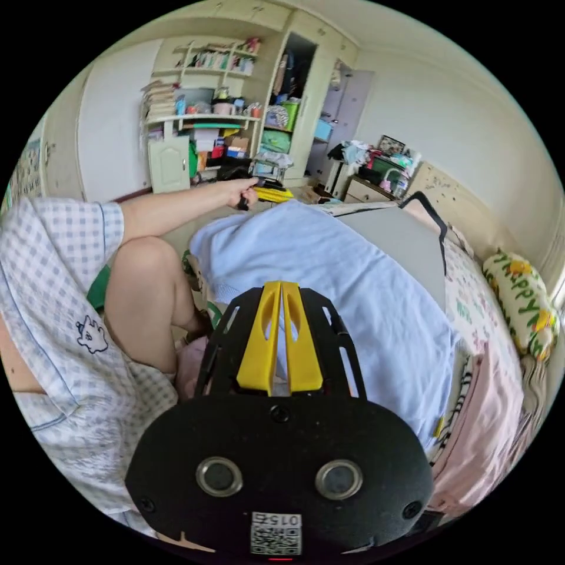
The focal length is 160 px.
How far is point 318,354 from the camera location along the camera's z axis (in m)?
0.069

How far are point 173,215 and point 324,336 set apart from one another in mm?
358

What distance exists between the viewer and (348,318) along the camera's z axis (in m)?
0.228

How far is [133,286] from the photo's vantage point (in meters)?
0.226

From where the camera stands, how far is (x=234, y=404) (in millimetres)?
46

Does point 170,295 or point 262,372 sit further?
point 170,295

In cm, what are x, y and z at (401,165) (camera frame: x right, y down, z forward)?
(145.5, -145.1, 137.1)

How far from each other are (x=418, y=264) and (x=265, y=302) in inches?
21.39

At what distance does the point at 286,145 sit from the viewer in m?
1.895

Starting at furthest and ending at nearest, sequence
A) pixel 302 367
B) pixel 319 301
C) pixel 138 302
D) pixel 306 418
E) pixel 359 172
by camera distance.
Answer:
pixel 359 172 > pixel 138 302 > pixel 319 301 > pixel 302 367 > pixel 306 418

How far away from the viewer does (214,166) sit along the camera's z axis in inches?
73.46

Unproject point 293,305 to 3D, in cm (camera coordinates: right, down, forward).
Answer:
(0.8, 1.3, 10.0)

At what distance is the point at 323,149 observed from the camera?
2300 mm

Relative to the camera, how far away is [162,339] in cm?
30.9

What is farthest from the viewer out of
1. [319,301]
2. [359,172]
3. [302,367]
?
[359,172]

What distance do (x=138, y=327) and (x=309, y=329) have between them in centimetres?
34.3

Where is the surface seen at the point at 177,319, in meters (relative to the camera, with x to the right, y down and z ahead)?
(-0.280, 0.091, 0.387)

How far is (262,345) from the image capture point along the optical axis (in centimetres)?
7.4

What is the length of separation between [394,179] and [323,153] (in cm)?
149.5

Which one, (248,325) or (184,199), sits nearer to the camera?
(248,325)

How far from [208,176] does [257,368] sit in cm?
286.7

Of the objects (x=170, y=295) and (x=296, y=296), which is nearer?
(x=296, y=296)

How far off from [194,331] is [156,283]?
29.4 cm
